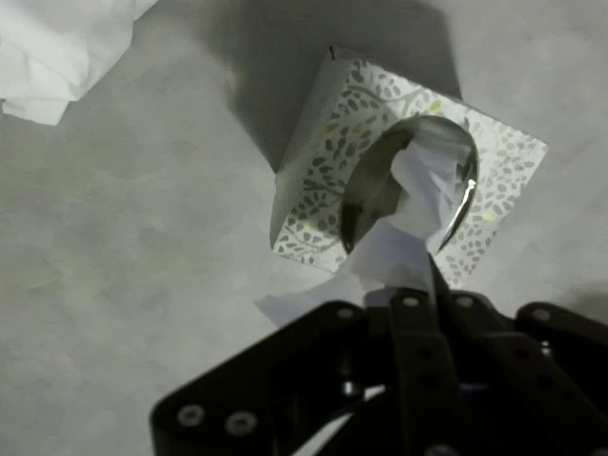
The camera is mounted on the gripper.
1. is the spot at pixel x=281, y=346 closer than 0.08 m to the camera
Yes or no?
No.
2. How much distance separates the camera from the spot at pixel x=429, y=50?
About 33.6 cm.
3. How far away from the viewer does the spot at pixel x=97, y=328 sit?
About 43.5 cm.
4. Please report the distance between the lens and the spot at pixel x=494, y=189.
About 24.1 cm.
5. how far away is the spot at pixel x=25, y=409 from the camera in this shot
About 47.4 cm.
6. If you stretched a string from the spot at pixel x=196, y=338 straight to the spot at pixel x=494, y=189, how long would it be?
About 30.9 cm.
